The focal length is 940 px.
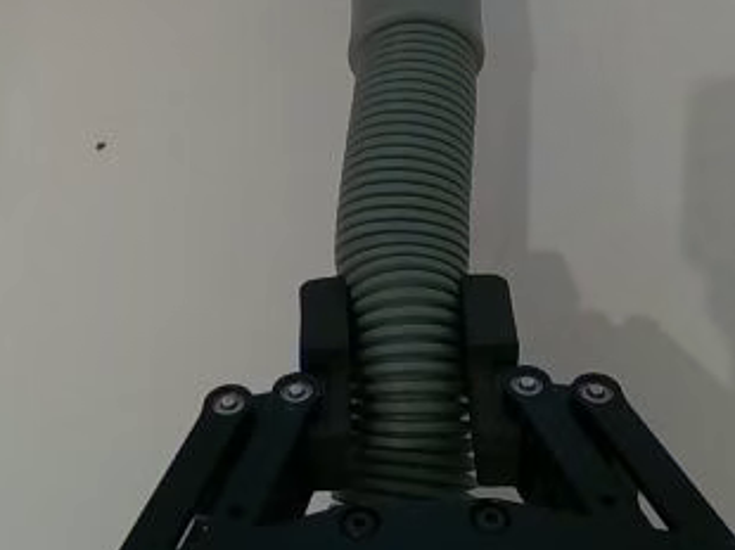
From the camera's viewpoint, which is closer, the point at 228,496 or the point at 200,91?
the point at 228,496

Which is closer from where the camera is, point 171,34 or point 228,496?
point 228,496

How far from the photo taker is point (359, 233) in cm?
17.2

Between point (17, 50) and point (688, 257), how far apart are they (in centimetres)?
18.5

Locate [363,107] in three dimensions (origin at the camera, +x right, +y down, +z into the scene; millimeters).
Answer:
(-1, -32, 178)

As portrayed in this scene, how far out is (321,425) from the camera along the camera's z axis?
0.15 metres

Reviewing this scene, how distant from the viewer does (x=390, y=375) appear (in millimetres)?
165

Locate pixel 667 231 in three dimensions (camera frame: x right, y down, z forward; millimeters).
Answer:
(66, -10, 205)

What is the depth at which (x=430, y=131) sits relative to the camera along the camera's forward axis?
0.18 meters

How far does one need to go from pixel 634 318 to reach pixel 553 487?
6.4cm

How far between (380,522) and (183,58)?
158 millimetres

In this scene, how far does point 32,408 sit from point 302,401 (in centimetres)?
8.7

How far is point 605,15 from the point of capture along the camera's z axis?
231 mm

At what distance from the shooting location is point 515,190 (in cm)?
21.6

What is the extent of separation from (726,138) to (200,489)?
143mm

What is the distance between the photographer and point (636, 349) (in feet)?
0.64

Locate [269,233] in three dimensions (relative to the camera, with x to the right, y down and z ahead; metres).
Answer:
(-0.023, -0.010, 0.216)

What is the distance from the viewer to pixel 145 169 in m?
0.23

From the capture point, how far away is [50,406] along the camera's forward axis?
0.21 metres
